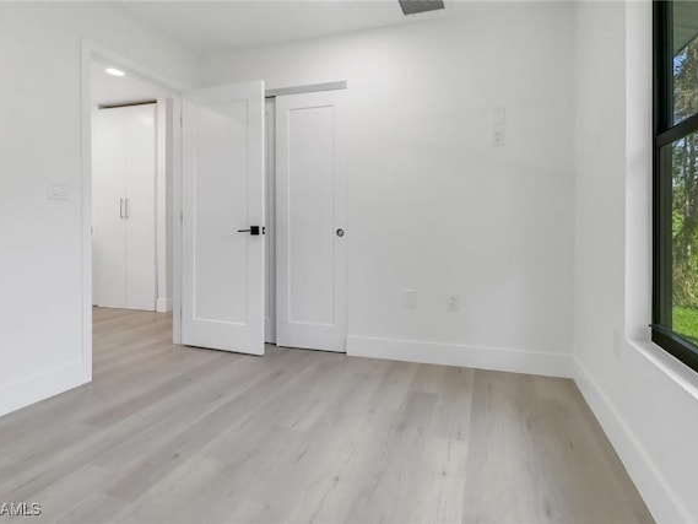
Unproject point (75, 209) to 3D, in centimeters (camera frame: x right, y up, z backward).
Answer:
(-164, 32, -238)

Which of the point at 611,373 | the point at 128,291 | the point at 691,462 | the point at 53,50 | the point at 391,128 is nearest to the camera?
the point at 691,462

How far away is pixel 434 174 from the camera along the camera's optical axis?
9.22 ft

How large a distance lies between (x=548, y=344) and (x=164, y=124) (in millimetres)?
4545

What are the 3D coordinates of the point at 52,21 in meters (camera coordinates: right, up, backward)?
(-1.66, 1.35, -2.23)

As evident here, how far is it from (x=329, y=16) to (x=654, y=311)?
8.56 ft

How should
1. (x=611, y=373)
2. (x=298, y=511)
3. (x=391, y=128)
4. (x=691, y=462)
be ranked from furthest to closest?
(x=391, y=128)
(x=611, y=373)
(x=298, y=511)
(x=691, y=462)

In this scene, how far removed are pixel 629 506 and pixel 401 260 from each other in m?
1.87

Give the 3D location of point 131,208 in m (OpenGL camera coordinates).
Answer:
(-2.64, 0.66, -4.83)

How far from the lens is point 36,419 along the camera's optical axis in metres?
1.97

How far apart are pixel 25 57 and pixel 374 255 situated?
91.9 inches

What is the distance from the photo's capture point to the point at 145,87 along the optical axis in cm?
431

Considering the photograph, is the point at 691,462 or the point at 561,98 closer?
the point at 691,462

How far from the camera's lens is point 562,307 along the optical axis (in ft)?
8.50

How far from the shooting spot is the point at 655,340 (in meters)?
1.52

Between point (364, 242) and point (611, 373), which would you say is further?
point (364, 242)

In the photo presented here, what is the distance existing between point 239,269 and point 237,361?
0.68 meters

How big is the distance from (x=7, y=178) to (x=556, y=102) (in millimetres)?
3186

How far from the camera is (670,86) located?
4.81 feet

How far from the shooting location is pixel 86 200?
95.9 inches

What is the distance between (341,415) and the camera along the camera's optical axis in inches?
78.9

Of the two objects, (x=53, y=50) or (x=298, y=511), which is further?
(x=53, y=50)

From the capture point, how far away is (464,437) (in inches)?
70.6
